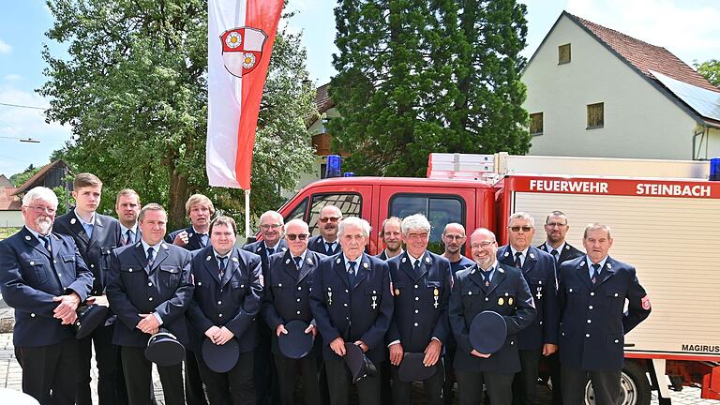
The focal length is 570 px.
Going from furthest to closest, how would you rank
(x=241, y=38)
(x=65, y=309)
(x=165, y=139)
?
(x=165, y=139), (x=241, y=38), (x=65, y=309)

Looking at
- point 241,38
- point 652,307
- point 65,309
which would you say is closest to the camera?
point 65,309

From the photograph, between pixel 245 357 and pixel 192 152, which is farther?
pixel 192 152

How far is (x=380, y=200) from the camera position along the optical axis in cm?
550

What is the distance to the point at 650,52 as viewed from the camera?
74.4ft

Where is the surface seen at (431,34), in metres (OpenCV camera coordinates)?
(2.20, -5.15, 17.45)

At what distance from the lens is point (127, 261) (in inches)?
160

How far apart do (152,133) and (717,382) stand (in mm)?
14961

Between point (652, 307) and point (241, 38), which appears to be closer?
point (652, 307)

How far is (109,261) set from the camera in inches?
164

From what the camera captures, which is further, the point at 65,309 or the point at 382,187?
the point at 382,187

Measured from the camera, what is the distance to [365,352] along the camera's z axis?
4109mm

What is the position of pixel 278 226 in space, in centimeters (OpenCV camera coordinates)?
(-71, 21, 496)

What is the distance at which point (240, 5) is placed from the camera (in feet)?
21.7

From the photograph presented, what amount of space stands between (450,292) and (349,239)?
2.78 feet

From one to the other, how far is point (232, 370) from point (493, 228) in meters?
2.72

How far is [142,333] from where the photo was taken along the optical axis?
4.10m

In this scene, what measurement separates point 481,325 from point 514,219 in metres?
0.96

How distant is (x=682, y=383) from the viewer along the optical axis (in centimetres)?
493

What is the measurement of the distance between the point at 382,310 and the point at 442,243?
4.91ft

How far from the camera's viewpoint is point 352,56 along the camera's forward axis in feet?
60.8

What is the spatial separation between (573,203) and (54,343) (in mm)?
4164

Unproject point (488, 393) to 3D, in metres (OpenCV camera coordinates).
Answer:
(0.92, 1.36, 4.06)
